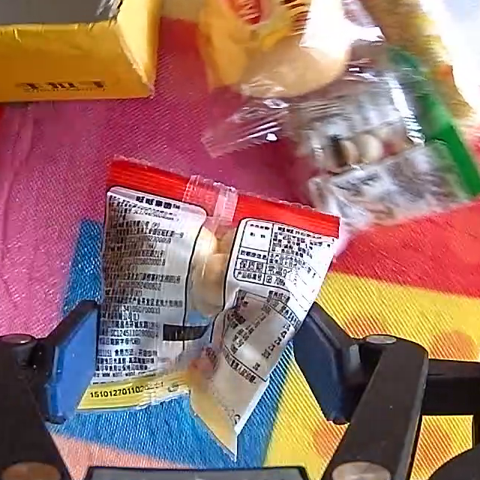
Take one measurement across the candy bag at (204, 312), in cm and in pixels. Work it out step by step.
Actual size ~ 4.2 cm
Endpoints: (104, 284), (291, 336)
Apparent size = sqrt((291 - 104)**2 + (336 - 284)**2) = 194 px
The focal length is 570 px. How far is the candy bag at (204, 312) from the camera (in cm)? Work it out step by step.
Depth = focal length * actual size / apparent size = 570 * 4.2 / 194 = 12.3 cm
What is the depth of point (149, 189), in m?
0.117
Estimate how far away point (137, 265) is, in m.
0.120
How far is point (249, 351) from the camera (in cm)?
12.0
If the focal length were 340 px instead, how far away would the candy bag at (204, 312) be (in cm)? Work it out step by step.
Depth = focal length * actual size / apparent size = 340 * 4.2 / 194 = 7.4 cm
